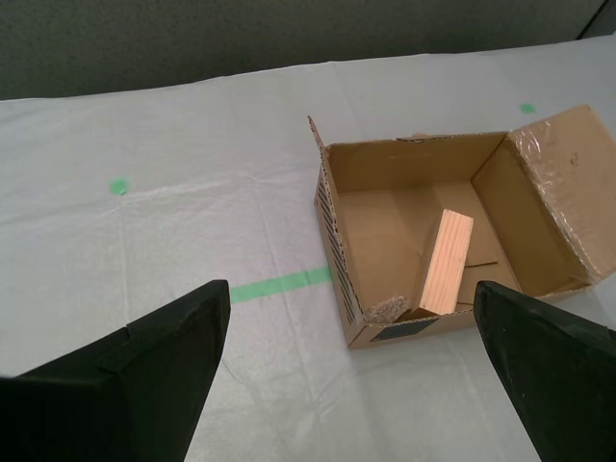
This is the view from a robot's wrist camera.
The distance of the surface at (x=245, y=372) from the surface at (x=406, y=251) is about 9.4 in.
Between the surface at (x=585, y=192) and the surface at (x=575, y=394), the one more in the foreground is the surface at (x=575, y=394).
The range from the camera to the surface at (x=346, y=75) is 25.0 in.
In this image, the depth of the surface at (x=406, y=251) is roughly 18.8 in.
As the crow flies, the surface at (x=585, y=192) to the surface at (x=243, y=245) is 14.8 in.
